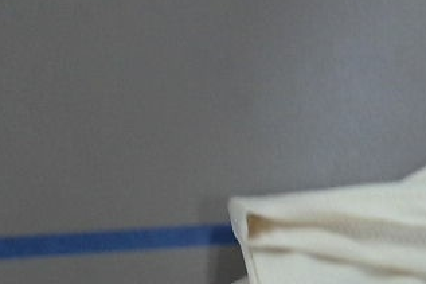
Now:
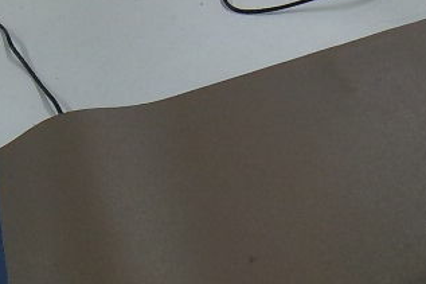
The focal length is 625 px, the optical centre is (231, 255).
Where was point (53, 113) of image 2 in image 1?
out of view
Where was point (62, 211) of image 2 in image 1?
out of view
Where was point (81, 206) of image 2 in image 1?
out of view
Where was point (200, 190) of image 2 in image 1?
out of view
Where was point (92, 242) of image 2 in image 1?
out of view
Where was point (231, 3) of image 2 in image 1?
out of view
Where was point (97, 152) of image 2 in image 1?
out of view
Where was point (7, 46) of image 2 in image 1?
out of view
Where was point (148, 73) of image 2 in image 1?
out of view
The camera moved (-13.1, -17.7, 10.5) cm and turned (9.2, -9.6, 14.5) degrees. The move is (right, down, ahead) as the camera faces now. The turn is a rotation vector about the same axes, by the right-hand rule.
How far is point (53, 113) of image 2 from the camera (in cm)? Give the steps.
Match in image 1: out of view, so can't triangulate
Depth ≈ 50.2 cm
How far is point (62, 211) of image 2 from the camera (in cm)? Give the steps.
Match in image 1: out of view, so can't triangulate
Depth ≈ 32.0 cm
